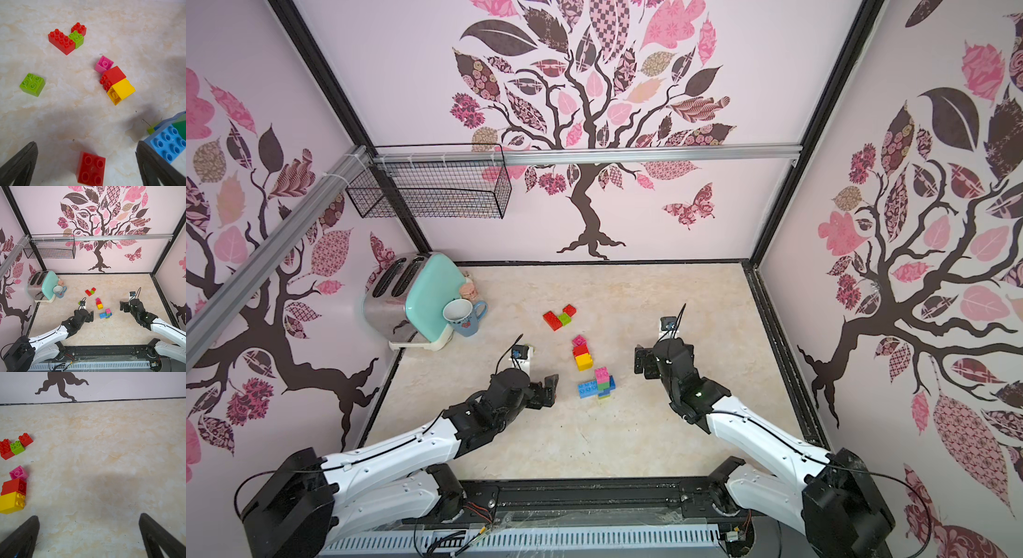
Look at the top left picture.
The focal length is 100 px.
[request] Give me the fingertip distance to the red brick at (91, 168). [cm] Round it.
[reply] About 6 cm.
